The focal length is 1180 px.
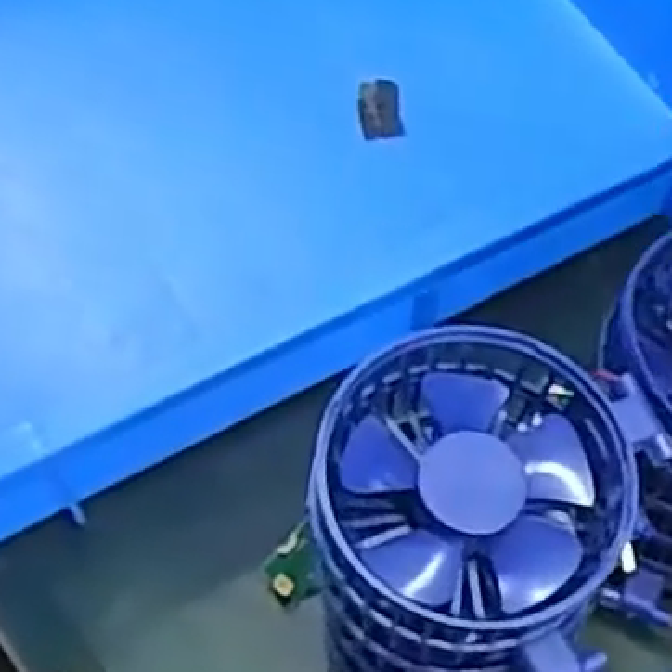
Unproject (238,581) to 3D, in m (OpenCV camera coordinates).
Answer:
(-0.038, 0.098, 0.478)

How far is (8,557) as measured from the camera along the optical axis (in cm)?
49.2

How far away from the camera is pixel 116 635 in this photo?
0.464 meters

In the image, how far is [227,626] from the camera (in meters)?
0.470

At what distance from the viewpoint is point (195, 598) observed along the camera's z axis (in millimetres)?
475

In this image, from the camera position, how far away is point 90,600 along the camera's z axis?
1.554 feet

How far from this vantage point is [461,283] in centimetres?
48.4

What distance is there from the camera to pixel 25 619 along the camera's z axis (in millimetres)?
487

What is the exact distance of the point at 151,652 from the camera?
463 millimetres

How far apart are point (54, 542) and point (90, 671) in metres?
0.060

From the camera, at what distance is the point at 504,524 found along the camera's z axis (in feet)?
1.100

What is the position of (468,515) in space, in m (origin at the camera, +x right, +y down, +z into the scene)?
(0.038, 0.051, 0.335)

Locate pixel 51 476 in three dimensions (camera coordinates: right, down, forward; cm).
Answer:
(-10.7, 5.4, 46.7)
